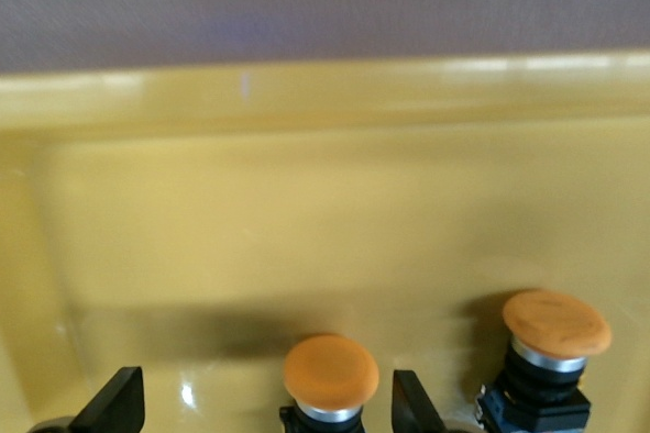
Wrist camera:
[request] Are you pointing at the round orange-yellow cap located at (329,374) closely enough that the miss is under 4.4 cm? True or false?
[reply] true
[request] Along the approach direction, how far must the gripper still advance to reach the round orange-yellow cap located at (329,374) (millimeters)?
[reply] about 6 mm
